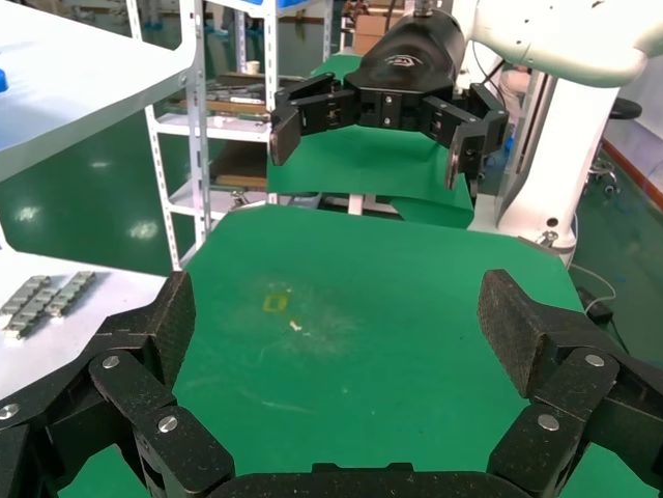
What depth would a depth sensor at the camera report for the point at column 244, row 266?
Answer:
about 70.4 centimetres
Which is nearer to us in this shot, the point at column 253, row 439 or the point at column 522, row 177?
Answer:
the point at column 253, row 439
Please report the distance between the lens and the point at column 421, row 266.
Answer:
about 75.2 centimetres
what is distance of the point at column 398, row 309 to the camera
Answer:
about 65.5 centimetres
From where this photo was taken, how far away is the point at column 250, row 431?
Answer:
about 46.4 centimetres
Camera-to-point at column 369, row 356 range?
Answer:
about 57.1 centimetres
